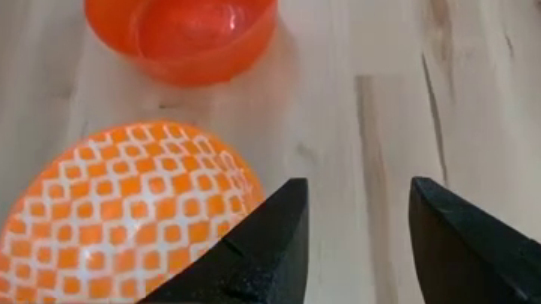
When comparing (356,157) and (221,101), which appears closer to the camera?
(356,157)

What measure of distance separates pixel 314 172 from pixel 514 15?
0.166m

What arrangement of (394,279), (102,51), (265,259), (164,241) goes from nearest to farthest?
1. (265,259)
2. (394,279)
3. (164,241)
4. (102,51)

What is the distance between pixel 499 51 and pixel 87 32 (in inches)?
10.58

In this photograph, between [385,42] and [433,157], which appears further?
[385,42]

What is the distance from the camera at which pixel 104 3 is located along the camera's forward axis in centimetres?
30.5

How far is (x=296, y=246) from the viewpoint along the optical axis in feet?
0.261

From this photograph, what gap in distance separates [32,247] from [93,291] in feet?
0.141

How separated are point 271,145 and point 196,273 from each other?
21.8 centimetres

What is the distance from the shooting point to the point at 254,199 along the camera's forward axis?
217 millimetres

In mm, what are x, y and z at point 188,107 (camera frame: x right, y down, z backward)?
(-49, -27, -303)

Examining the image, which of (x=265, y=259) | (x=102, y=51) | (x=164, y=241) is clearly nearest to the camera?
(x=265, y=259)

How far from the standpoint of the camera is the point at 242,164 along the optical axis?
220 millimetres

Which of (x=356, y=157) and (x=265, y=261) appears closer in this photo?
(x=265, y=261)

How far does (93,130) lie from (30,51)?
0.081m

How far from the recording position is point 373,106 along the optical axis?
0.935 ft

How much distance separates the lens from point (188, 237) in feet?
0.880

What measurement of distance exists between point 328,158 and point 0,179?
0.189 meters

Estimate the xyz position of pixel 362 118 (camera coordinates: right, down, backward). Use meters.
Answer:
(0.055, -0.020, -0.283)

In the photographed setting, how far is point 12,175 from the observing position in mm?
300

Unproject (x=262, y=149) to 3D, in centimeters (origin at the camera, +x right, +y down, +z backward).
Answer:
(-0.4, -0.2, -28.4)

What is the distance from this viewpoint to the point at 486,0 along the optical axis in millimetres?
303

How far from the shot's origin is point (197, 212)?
0.889 feet
